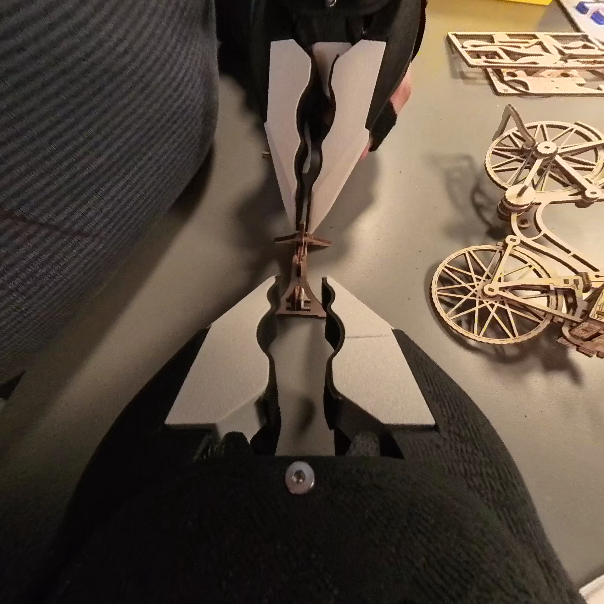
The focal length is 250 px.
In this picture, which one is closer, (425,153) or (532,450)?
(532,450)

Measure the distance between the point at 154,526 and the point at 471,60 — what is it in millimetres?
410

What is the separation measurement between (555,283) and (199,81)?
0.847ft

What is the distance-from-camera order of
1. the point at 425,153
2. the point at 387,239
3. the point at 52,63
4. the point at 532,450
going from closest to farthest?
the point at 52,63 < the point at 532,450 < the point at 387,239 < the point at 425,153

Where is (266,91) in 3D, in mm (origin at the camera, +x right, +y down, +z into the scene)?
(-20, -123, 148)

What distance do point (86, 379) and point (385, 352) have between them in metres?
0.166

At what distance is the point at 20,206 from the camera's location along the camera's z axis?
0.106 m

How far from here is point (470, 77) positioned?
10.59 inches

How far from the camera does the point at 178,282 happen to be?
0.171 metres

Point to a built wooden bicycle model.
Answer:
(522, 261)

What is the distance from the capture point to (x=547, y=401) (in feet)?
0.475

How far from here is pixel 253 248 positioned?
18.3 centimetres

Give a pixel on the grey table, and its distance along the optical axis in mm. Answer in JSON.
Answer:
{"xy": [453, 384], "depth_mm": 74}

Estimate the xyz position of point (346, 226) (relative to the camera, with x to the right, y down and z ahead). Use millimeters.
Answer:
(34, -58, 192)

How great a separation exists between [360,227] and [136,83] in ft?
0.502

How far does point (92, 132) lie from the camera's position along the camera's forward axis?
0.119m

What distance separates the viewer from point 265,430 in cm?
13.7

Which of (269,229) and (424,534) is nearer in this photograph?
(424,534)

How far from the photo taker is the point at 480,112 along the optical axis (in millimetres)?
247
